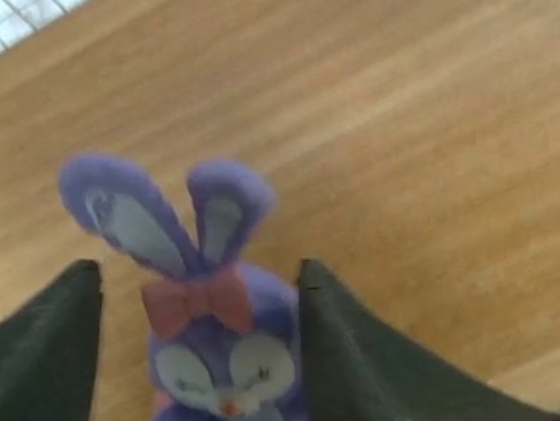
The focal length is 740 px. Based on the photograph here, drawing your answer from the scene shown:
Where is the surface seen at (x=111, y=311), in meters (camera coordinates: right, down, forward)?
(-0.049, 0.029, 0.212)

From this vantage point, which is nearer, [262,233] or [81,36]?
[262,233]

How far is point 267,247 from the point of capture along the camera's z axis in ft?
0.671

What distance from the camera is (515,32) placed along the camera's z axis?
204 millimetres

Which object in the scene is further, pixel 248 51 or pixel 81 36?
pixel 81 36

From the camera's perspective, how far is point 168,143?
226 millimetres

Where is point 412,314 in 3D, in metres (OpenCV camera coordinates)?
(0.033, 0.026, 0.188)

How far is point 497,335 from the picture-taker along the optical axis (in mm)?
181

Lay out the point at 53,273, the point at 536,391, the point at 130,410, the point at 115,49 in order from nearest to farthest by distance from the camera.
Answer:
the point at 536,391 → the point at 130,410 → the point at 53,273 → the point at 115,49

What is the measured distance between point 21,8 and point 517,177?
7.73 inches

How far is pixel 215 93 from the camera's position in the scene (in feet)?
0.743

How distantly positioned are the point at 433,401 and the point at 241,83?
15.8cm

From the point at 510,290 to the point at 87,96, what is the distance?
0.475 feet

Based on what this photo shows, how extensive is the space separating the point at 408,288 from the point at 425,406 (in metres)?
0.112

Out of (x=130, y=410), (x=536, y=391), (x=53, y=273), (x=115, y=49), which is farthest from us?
(x=115, y=49)

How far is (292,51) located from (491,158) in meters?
0.068

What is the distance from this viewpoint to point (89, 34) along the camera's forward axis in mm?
250

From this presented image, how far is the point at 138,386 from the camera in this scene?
202 millimetres

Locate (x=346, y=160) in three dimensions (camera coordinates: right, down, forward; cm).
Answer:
(1.8, -1.4, 20.6)

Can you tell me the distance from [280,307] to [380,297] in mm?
50

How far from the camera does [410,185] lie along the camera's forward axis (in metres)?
0.198

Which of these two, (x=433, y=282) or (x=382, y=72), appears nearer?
(x=433, y=282)

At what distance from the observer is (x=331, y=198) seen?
20.4cm
